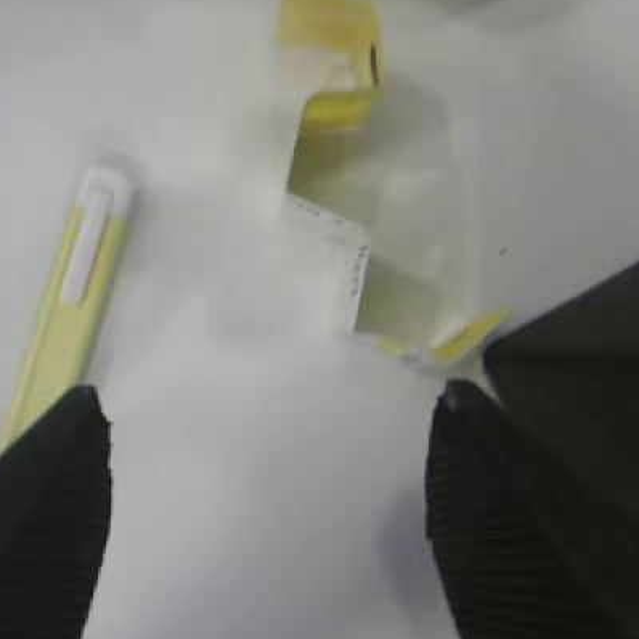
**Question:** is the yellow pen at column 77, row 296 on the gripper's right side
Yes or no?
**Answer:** no

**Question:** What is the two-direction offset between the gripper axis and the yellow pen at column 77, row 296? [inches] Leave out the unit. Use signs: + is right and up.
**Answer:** (-1.9, -1.0)

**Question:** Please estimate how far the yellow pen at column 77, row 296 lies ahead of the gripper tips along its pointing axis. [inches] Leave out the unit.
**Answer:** 3.3

